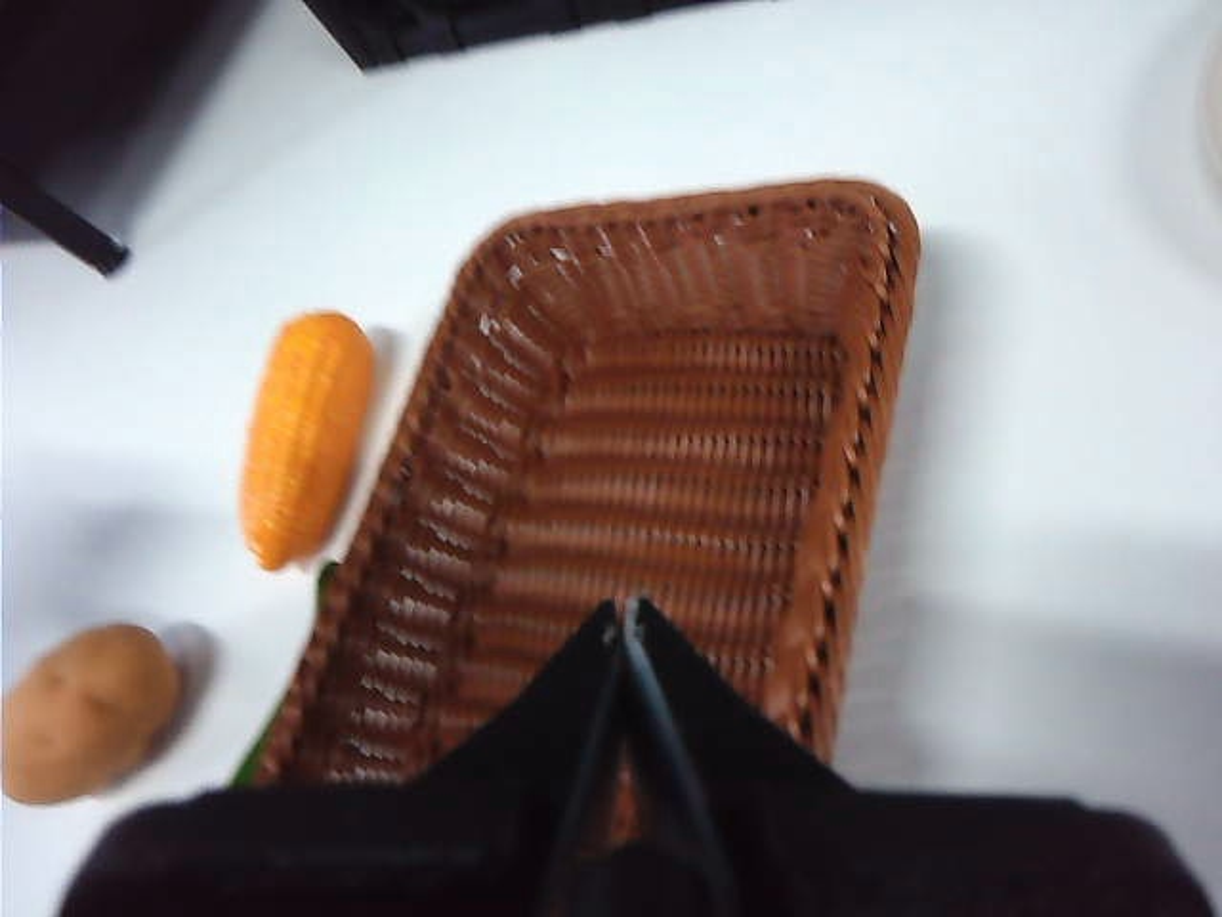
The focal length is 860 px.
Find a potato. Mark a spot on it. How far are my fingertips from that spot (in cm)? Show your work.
Where the fingertips would meet: pixel (633, 662), depth: about 12.3 cm
Potato: pixel (86, 711), depth: about 35.9 cm
Ahead = object depth - fingertip depth = 35.9 - 12.3 = 23.6 cm
Right of the fingertips: about -22.5 cm
Down from the fingertips: about 7.7 cm
Distance = sqrt(ahead^2 + right^2 + down^2) = sqrt(23.6^2 + (-22.5)^2 + 7.7^2) = 33.5 cm
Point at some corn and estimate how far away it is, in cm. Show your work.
Position in the image: (308, 421)
Opposite edges: (272, 568), (333, 313)
Apparent size = sqrt((333 - 272)^2 + (568 - 313)^2) = 262 px
Actual size: about 12.8 cm
Depth = focal length * actual size / apparent size = 860 * 12.8 / 262 = 42.0 cm
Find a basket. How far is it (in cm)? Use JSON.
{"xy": [652, 400], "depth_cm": 37.6}
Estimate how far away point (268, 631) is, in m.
0.41
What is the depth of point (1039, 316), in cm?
32.9
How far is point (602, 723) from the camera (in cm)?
9.7
